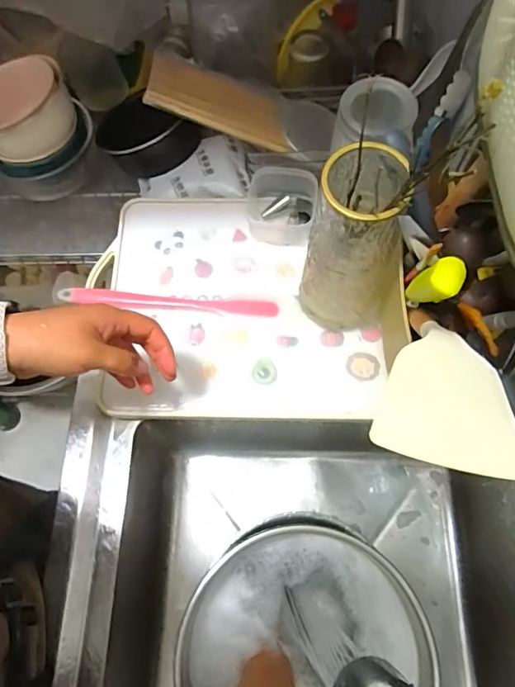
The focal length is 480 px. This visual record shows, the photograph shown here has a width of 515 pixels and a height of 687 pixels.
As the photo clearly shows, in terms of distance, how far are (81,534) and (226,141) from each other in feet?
1.641

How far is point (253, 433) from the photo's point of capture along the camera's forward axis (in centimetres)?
66.6

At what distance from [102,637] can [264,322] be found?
0.353 metres

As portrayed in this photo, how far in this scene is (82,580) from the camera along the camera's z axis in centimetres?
47.5

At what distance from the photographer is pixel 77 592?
1.545 ft

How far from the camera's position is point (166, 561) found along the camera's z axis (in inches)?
26.05

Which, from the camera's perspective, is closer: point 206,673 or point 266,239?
point 206,673

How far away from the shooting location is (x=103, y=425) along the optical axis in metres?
0.527

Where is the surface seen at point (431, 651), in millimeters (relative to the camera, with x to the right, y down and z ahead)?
(157, 279, 433)

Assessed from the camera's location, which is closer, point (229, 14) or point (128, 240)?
point (128, 240)

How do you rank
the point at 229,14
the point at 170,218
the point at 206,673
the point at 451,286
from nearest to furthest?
the point at 451,286, the point at 206,673, the point at 170,218, the point at 229,14

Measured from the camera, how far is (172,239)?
1.900 feet

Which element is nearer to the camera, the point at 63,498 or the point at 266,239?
the point at 63,498

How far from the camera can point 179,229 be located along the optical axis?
58.3 centimetres

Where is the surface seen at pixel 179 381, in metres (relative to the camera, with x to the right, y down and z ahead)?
(-0.084, 0.041, 0.518)

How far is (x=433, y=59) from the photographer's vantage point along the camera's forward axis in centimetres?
51.8

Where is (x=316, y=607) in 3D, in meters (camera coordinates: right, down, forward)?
(0.061, 0.273, 0.496)

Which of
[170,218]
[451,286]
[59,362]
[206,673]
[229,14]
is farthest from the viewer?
[229,14]

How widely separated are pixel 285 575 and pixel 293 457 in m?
0.212

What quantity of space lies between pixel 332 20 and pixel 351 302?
36.9 cm

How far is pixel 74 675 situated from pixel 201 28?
0.781m

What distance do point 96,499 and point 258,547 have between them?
7.13 inches

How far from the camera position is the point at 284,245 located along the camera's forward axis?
0.569 m
